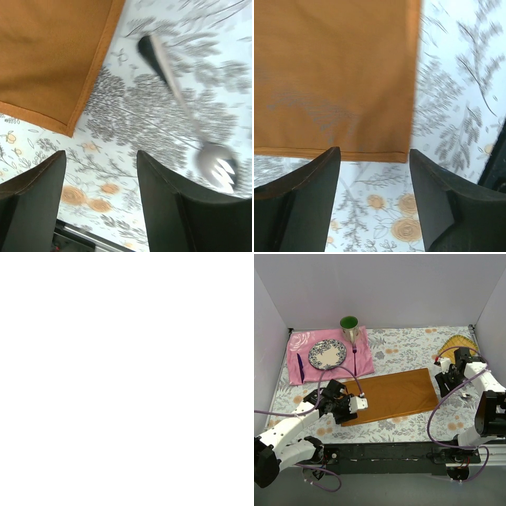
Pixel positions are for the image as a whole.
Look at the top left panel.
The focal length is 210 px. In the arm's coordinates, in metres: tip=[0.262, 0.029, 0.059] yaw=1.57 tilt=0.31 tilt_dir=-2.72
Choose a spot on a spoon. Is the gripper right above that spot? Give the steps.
Spoon: at (217, 163)
Going straight down, the gripper lands at: (109, 117)
Error right in the image ≈ 0.105 m
Error up in the image ≈ -0.036 m
Image right, in the arm's axes = (cos(yaw), sin(yaw)) = (cos(1.57), sin(1.57)) = (0.001, 1.000)
Image up, in the arm's axes = (-sin(yaw), cos(yaw)) = (-1.000, 0.001)
Move = error right × image right + error up × image up = 0.105 × (0.001, 1.000) + (-0.036) × (-1.000, 0.001) = (0.036, 0.105) m
Goal = tip + move = (0.262, 0.029) + (0.036, 0.105) = (0.298, 0.134) m
Length of the move = √(0.036² + 0.105²) = 0.111 m
Lined up (within 0.02 m)? 0.111 ≥ 0.02, so no
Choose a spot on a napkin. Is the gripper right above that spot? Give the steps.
Napkin: at (24, 52)
Going straight down, the gripper lands at: (109, 117)
Error right in the image ≈ -0.070 m
Error up in the image ≈ 0.058 m
Image right, in the arm's axes = (cos(yaw), sin(yaw)) = (cos(1.57), sin(1.57)) = (0.001, 1.000)
Image up, in the arm's axes = (-sin(yaw), cos(yaw)) = (-1.000, 0.001)
Move = error right × image right + error up × image up = -0.070 × (0.001, 1.000) + 0.058 × (-1.000, 0.001) = (-0.058, -0.070) m
Goal = tip + move = (0.262, 0.029) + (-0.058, -0.070) = (0.204, -0.041) m
Length of the move = √((-0.058)² + (-0.070)²) = 0.091 m
Lined up (within 0.02 m)? 0.091 ≥ 0.02, so no
